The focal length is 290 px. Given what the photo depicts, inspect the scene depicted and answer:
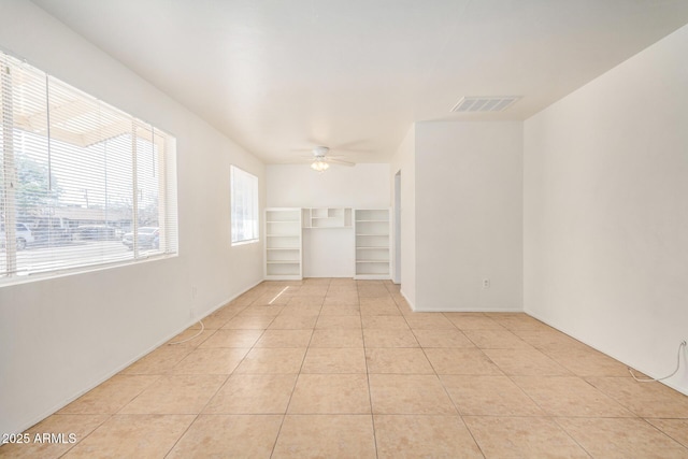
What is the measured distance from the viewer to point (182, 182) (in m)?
3.51

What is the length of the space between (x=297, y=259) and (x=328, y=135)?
127 inches

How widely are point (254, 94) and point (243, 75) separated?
0.38 metres

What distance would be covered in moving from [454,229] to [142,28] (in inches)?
156

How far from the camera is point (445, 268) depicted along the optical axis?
4.18m

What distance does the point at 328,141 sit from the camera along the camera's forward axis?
196 inches

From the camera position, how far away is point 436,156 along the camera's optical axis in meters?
4.16

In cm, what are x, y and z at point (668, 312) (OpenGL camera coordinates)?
(253, -65, -226)

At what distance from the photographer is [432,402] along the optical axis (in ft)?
6.80

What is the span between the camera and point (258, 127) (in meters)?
4.22

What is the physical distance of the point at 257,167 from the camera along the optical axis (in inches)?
247

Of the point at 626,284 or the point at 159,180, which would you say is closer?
the point at 626,284

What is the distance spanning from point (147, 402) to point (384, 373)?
1805mm

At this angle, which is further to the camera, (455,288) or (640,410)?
(455,288)

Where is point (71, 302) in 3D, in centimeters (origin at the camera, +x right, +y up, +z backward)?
(-197, -53, -209)

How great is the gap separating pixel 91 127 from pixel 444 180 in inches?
155

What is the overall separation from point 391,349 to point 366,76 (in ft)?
8.87

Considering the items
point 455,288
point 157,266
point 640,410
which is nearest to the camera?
point 640,410

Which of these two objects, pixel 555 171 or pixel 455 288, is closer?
pixel 555 171

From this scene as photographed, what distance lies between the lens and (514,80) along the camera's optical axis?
2.89 metres

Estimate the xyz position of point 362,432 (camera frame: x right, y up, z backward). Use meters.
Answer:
(0.12, -1.25, -1.78)

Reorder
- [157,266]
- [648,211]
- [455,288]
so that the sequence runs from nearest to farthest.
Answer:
[648,211] → [157,266] → [455,288]

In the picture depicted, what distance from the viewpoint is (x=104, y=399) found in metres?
2.13
